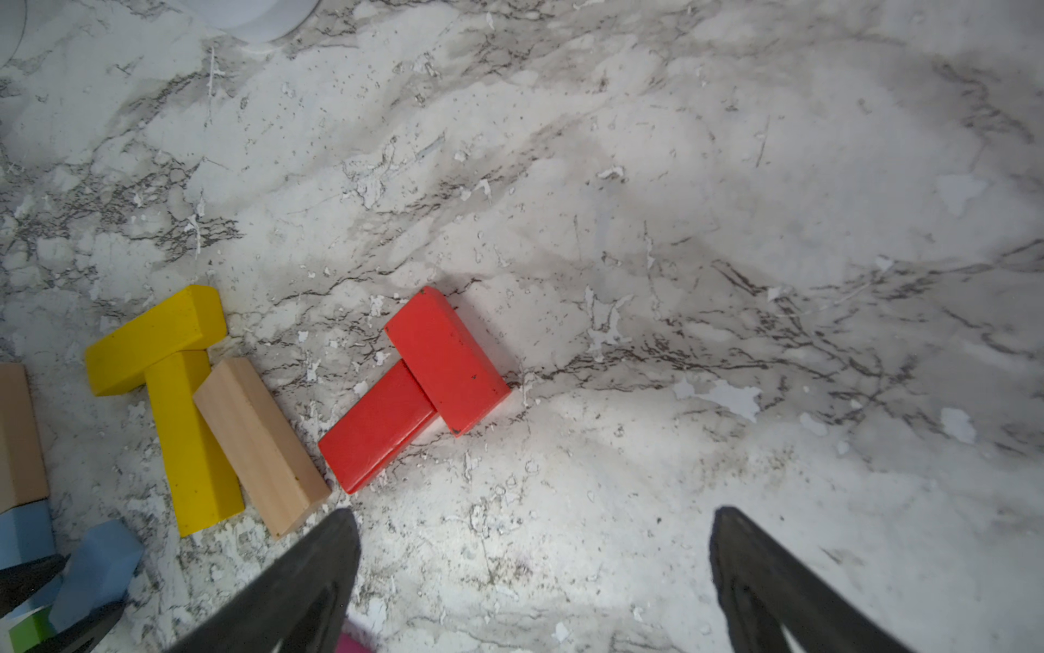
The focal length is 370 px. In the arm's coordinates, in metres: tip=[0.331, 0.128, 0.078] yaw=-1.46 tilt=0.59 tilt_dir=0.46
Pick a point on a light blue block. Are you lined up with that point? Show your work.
Light blue block: at (99, 570)
Where the gripper would land: (562, 458)
Error right in the picture ≈ -0.264 m
Error up in the picture ≈ -0.071 m
Picture right, in the arm's axes = (cos(yaw), sin(yaw)) = (cos(-1.46), sin(-1.46)) = (0.111, -0.994)
Picture up, in the arm's axes = (-sin(yaw), cos(yaw)) = (0.994, 0.111)
Move = error right × picture right + error up × picture up = -0.264 × (0.111, -0.994) + (-0.071) × (0.994, 0.111) = (-0.100, 0.255) m
New position = tip + move = (0.331, 0.128) + (-0.100, 0.255) = (0.231, 0.383) m
Length of the move = √((-0.100)² + 0.255²) = 0.274 m
Lined up (within 0.02 m)? 0.274 ≥ 0.02, so no
